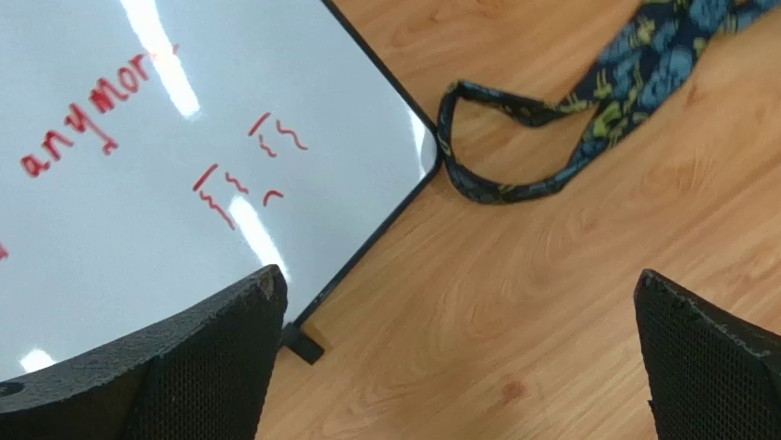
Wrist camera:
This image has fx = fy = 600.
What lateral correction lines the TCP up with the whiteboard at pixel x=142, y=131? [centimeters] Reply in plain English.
To line the gripper up with the whiteboard at pixel x=142, y=131, it needs to move 17.4 centimeters to the left.
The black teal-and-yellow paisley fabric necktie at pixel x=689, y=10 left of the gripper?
no
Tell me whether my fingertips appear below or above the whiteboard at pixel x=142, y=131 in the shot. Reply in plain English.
The fingertips appear below the whiteboard at pixel x=142, y=131 in the shot.
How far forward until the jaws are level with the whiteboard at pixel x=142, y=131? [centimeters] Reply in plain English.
The whiteboard at pixel x=142, y=131 lies ahead of the gripper tips, along the gripper axis, by 15.9 centimeters.
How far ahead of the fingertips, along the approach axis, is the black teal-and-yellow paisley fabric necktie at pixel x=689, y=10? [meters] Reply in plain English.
Along the tool axis, the black teal-and-yellow paisley fabric necktie at pixel x=689, y=10 sits beyond the tool tip by 0.346 meters.
